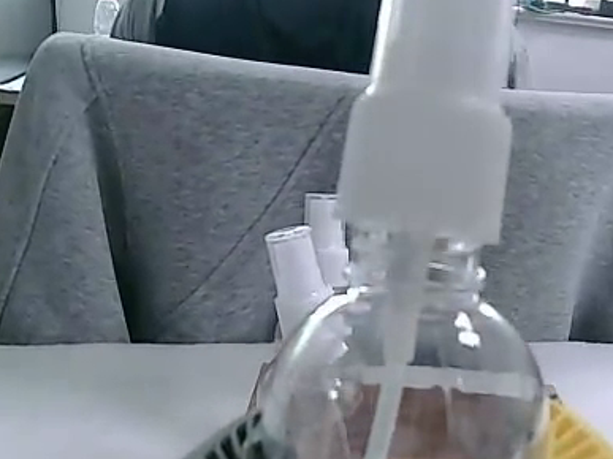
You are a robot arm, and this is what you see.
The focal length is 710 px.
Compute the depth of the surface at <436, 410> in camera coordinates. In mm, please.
122 mm

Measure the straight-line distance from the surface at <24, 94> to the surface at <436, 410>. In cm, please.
40.7 cm

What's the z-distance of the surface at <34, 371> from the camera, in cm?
43.9 cm

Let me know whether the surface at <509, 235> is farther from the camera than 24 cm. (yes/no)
yes

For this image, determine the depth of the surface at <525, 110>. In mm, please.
443 mm

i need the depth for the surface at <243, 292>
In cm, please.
46.9 cm

